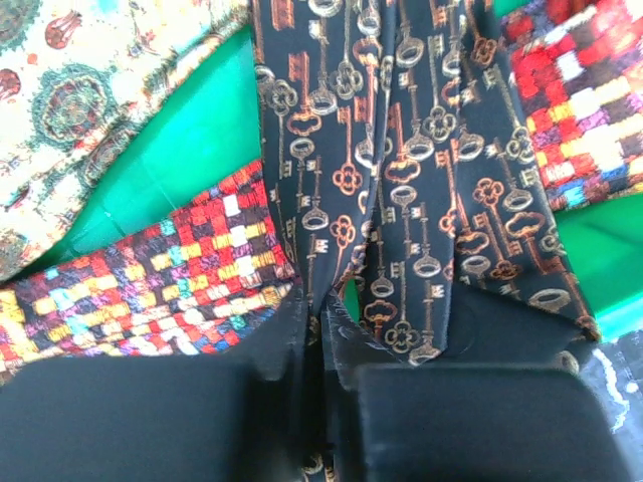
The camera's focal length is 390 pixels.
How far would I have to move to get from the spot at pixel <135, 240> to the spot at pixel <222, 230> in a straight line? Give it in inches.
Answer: Taking depth into account, the spot at pixel <135, 240> and the spot at pixel <222, 230> are 1.5 in apart.
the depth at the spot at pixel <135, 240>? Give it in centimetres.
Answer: The spot at pixel <135, 240> has a depth from the camera of 16.6 cm.
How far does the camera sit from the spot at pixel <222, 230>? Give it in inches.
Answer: Looking through the camera, the spot at pixel <222, 230> is about 6.4 in away.
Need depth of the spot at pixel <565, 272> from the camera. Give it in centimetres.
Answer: The estimated depth of the spot at pixel <565, 272> from the camera is 13.1 cm.
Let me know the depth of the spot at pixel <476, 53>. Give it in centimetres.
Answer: The spot at pixel <476, 53> is at a depth of 13.8 cm.
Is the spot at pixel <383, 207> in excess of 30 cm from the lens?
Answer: Nope
